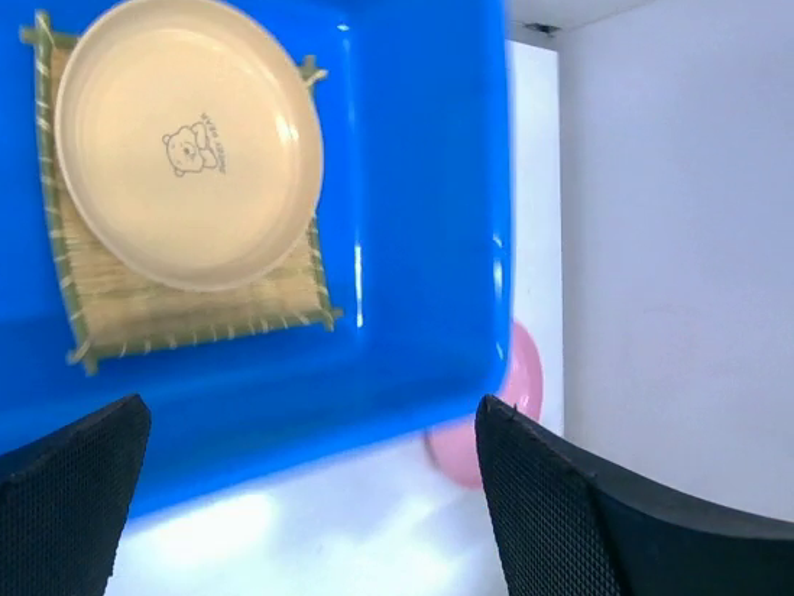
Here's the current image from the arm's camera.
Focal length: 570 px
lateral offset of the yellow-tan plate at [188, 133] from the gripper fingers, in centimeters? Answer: The sideways correction needed to align the end effector with the yellow-tan plate at [188, 133] is 9.9 cm to the left.
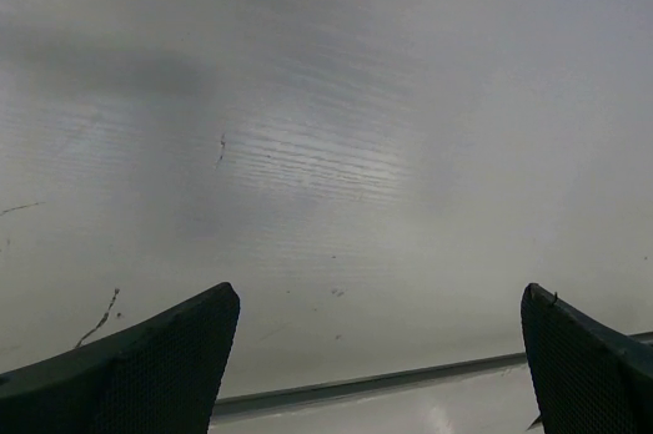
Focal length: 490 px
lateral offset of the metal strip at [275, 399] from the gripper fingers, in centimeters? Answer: The sideways correction needed to align the end effector with the metal strip at [275, 399] is 7.4 cm to the left.
